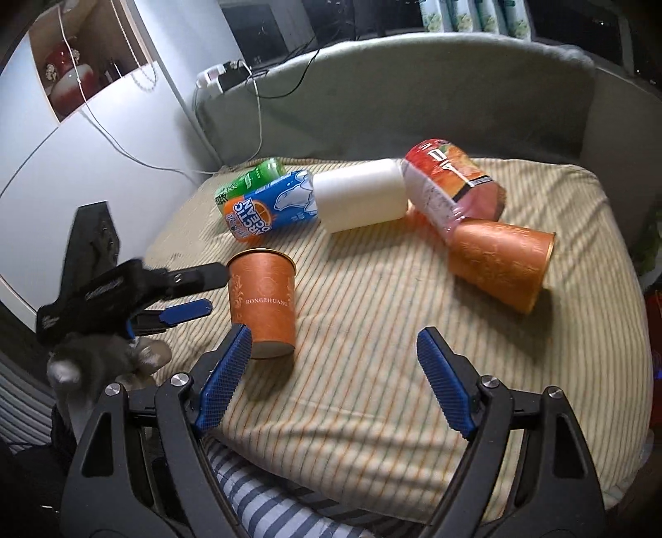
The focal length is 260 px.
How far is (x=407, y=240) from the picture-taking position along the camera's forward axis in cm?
26.8

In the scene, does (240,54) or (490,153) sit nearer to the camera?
(490,153)

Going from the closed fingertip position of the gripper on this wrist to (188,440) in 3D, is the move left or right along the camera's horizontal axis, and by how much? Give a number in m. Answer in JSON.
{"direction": "left", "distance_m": 0.039}

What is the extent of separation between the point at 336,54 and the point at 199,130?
44.0 centimetres

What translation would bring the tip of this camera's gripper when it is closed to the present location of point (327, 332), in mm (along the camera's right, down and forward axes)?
(-6, 27, 97)

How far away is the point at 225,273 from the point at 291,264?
85 millimetres

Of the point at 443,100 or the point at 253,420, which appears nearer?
the point at 253,420

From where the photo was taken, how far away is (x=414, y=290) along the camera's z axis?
0.742ft

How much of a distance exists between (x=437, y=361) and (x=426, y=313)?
123 millimetres

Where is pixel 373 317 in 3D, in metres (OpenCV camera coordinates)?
(0.036, 0.049, 0.221)

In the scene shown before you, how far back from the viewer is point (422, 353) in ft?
0.355

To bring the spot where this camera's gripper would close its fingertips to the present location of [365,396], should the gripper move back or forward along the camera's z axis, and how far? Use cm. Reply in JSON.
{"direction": "forward", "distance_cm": 4.8}

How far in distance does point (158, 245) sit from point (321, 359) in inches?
18.26

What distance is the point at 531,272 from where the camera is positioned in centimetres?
13.6

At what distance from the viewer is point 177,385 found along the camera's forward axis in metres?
0.068

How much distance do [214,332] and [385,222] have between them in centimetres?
23.8

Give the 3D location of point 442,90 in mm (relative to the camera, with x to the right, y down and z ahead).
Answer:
(172, -268, 306)

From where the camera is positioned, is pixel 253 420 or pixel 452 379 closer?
pixel 452 379

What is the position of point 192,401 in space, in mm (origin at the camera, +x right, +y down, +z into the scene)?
(-46, 46, 65)

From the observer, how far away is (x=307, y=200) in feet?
0.995

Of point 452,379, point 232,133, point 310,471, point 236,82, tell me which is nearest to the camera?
point 452,379

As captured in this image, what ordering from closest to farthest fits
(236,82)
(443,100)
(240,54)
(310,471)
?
(310,471)
(443,100)
(236,82)
(240,54)

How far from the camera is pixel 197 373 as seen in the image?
0.254ft

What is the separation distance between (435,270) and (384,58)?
0.333 metres

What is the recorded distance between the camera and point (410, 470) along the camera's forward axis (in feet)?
0.417

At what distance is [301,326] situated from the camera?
0.783 ft

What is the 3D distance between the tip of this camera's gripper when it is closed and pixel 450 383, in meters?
0.067
